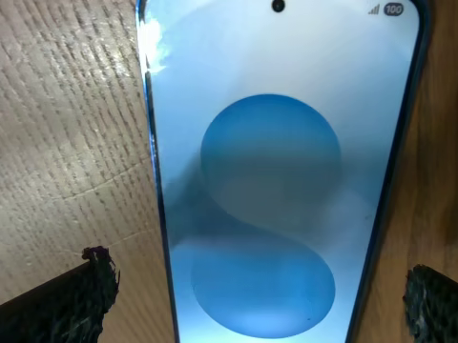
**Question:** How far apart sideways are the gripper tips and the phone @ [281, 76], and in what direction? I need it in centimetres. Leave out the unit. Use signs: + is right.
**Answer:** 0.7

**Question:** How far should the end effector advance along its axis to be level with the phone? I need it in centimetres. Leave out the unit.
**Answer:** 1.8

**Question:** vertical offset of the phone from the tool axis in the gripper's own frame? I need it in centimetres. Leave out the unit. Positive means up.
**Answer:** 5.8

